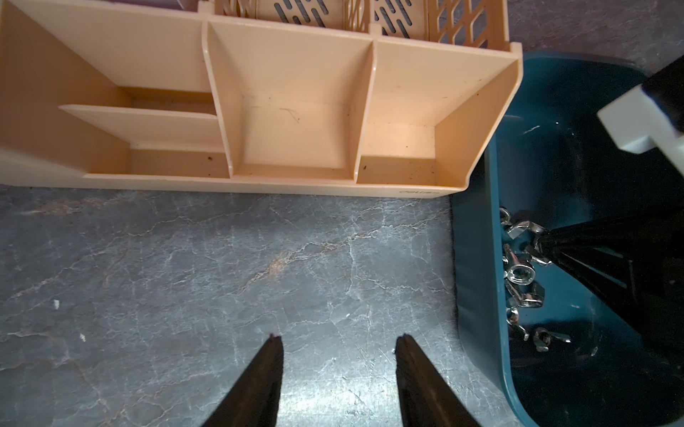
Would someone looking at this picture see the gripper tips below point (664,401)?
No

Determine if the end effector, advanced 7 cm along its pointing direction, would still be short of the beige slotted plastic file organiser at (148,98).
Yes

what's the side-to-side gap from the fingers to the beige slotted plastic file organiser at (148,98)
14.0 cm to the left

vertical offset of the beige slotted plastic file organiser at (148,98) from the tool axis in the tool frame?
7.8 cm up

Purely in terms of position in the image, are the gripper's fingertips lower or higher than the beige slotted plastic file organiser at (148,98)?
Lower

